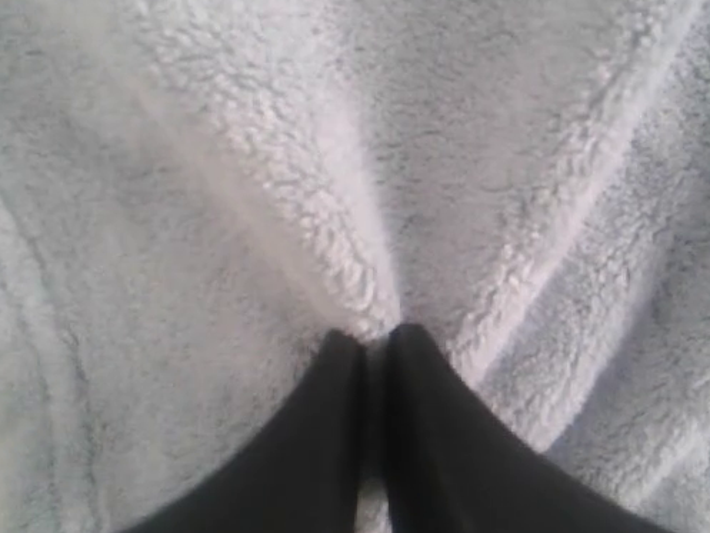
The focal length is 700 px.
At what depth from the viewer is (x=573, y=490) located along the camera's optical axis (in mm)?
70

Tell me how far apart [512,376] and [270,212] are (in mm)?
51

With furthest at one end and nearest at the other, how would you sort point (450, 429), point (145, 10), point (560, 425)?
point (560, 425)
point (145, 10)
point (450, 429)

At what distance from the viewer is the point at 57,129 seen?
119 mm

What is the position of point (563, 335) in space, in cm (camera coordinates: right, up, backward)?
(3.7, -1.2, -12.4)

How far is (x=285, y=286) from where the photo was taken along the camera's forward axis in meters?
0.12

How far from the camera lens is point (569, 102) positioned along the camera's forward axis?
0.365 ft

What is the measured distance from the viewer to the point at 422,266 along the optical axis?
0.12 meters

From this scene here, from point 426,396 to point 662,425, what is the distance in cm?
5.5

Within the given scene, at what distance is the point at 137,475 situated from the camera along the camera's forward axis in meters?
0.13

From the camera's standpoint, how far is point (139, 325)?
0.13m

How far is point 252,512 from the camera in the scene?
65mm

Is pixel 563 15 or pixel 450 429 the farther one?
pixel 563 15

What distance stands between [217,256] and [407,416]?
0.162 ft

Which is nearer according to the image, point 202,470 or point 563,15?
point 563,15

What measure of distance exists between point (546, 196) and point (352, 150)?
3.3 centimetres

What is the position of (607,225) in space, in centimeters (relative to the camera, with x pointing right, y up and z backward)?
(4.4, 0.7, -12.3)

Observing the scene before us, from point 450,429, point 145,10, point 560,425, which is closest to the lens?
point 450,429

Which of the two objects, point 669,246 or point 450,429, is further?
point 669,246

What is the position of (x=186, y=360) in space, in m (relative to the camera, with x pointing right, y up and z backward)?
(-0.030, -0.017, -0.128)

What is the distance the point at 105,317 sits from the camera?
0.414 ft

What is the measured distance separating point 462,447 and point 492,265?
0.04 m

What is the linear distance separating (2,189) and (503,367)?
0.300ft
